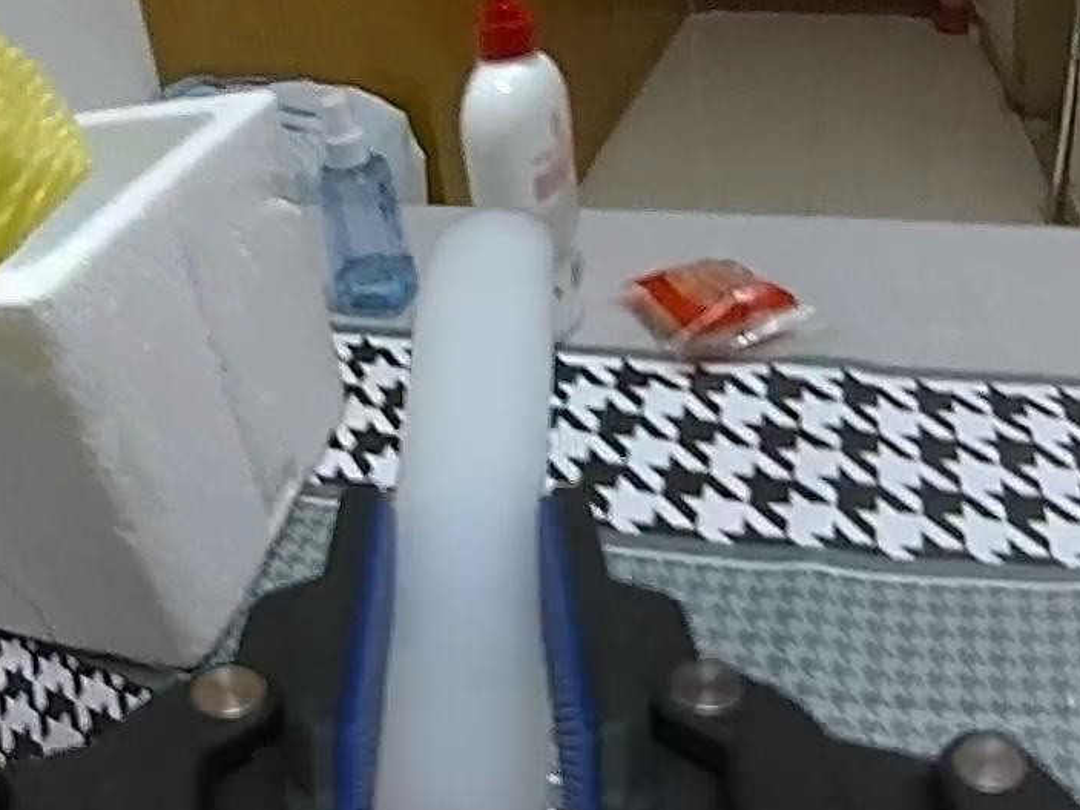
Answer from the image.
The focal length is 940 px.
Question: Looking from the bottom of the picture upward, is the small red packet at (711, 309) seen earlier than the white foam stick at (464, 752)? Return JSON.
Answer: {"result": "no"}

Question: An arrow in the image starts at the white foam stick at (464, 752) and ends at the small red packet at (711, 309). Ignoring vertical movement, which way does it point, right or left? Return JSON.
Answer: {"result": "right"}

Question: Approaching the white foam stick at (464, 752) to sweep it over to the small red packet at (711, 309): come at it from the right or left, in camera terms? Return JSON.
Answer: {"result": "left"}

